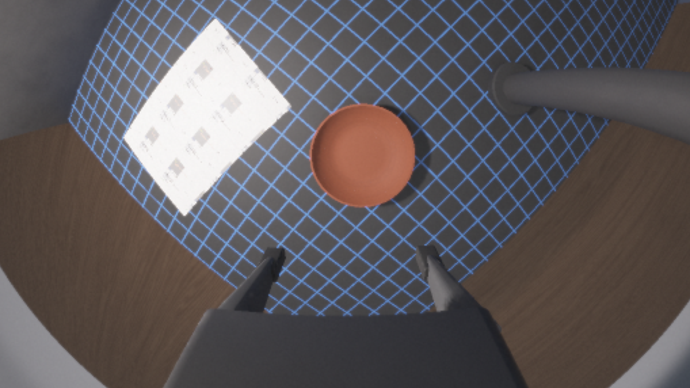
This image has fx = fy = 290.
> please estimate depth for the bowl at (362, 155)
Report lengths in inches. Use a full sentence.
Looking through the camera, the bowl at (362, 155) is about 17.5 inches away.
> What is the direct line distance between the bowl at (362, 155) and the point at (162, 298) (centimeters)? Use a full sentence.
The vector from the bowl at (362, 155) to the point at (162, 298) has a length of 183.2 centimeters.
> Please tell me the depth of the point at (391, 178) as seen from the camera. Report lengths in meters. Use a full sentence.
The distance from the camera to the point at (391, 178) is 0.445 meters.
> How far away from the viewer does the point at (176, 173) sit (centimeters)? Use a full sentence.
The point at (176, 173) is at a depth of 47.0 centimeters.
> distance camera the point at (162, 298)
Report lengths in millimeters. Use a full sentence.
Measured from the camera, the point at (162, 298) is 1553 millimeters away.
